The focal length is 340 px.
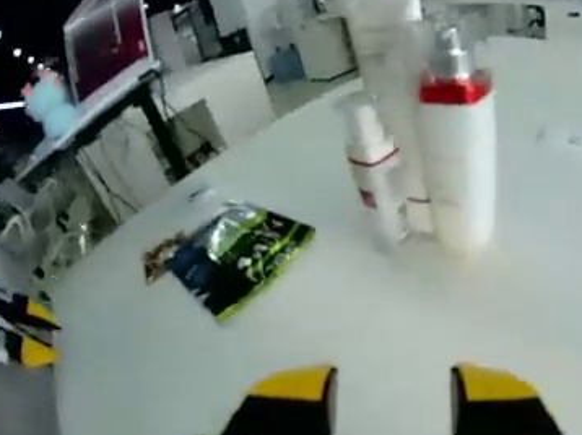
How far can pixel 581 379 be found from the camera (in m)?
0.118

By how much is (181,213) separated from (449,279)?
1.159 ft

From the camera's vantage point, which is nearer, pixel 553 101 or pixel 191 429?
pixel 191 429

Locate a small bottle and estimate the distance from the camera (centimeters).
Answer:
[377, 177], 21.4 centimeters

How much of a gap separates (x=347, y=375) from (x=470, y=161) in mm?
147

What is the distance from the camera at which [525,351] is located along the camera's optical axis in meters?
0.148

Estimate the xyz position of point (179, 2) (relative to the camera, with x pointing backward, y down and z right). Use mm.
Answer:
(-4751, -3515, -2162)

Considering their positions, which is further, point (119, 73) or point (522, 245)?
point (119, 73)

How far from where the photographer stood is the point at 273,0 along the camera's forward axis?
391.5cm

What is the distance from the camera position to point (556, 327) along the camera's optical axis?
148 millimetres

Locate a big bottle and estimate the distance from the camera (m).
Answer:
[457,161], 0.175 m

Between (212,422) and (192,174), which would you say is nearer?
(212,422)

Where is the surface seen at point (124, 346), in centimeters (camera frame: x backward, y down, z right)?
(-28.5, 11.9, -16.9)

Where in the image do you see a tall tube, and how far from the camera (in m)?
(381, 39), 0.181 m

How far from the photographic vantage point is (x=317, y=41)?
341.4 cm

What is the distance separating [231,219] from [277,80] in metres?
4.425

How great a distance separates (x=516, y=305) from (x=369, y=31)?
197mm

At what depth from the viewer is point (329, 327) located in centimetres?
22.2

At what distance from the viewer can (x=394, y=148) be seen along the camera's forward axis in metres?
0.210

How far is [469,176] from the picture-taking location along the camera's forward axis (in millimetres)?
176
